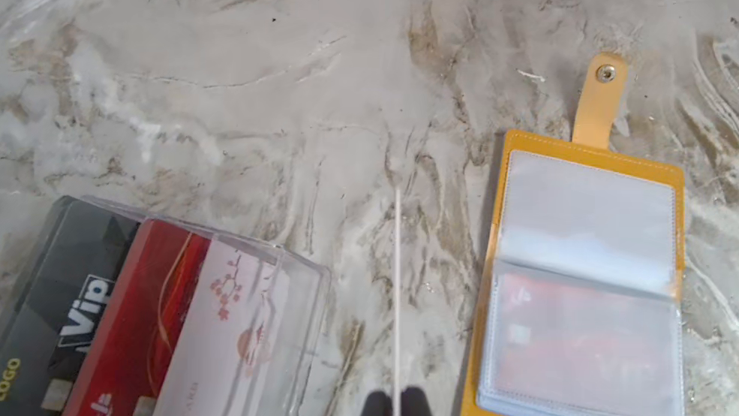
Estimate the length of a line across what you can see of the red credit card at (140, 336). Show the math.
Physical size ≈ 3.3 cm
Edge pixels: (101, 322), (173, 349)
Size in pixels = √((173 - 101)² + (349 - 322)²) = 77 px
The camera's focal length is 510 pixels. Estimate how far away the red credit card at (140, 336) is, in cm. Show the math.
Depth = focal length × physical size / size in pixels = 510 × 3.3 / 77 = 21.9 cm
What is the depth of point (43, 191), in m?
0.313
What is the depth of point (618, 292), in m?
0.262
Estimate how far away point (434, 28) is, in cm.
34.9
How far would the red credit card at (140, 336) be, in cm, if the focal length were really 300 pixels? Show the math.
Depth = focal length × physical size / size in pixels = 300 × 3.3 / 77 = 12.9 cm
